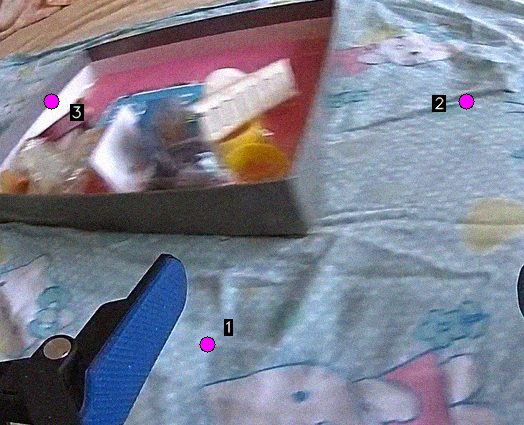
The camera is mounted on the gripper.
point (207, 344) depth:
19.4 centimeters
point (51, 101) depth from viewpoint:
38.9 centimeters
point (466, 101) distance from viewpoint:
23.3 centimeters
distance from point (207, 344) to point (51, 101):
32.6 centimeters
